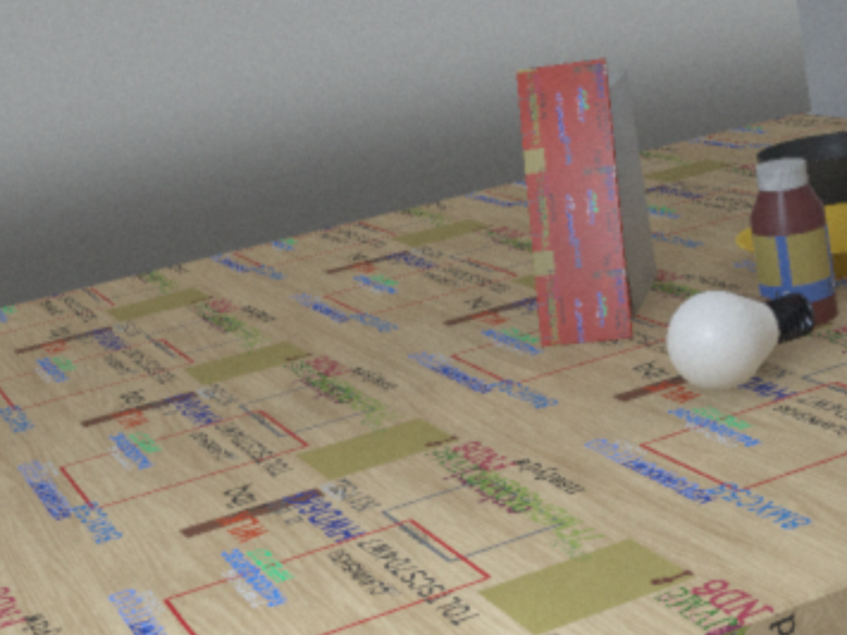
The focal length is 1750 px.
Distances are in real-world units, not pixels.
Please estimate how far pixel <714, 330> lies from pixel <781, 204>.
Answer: 0.14 metres
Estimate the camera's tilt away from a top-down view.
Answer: 76 degrees
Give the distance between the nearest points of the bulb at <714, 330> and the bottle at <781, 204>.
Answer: 0.05 metres
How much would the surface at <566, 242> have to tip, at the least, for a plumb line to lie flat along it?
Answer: 17 degrees
